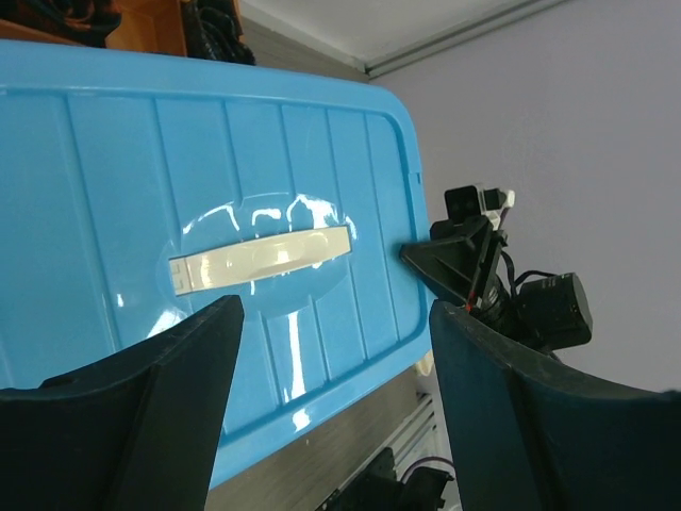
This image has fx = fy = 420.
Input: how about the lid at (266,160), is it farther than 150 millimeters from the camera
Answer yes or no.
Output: yes
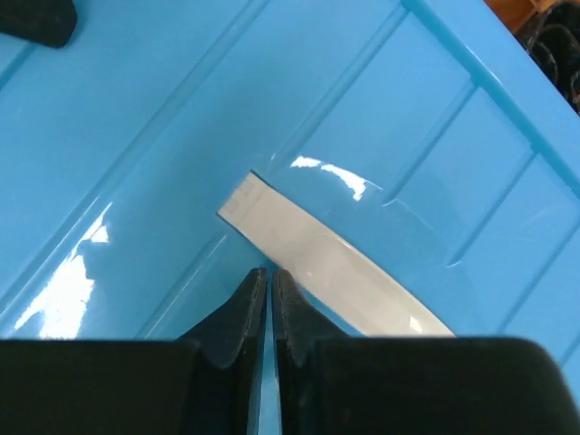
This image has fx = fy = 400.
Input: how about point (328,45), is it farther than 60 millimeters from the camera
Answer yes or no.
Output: yes
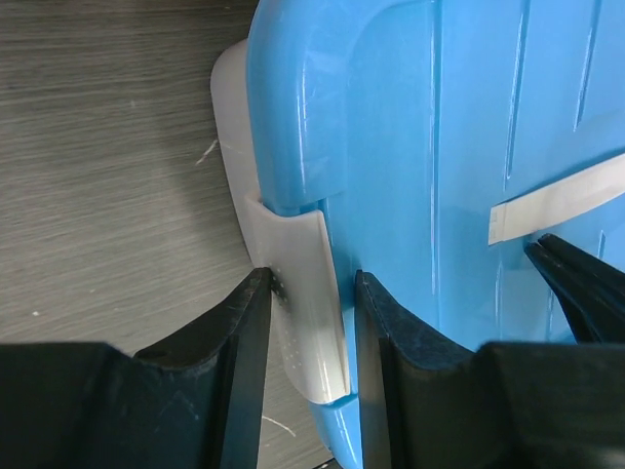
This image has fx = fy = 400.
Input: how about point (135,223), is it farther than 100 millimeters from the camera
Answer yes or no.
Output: yes
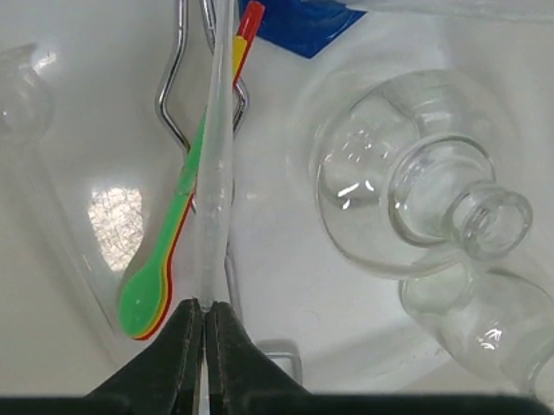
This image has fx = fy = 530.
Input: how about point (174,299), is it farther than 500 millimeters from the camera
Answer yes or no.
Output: no
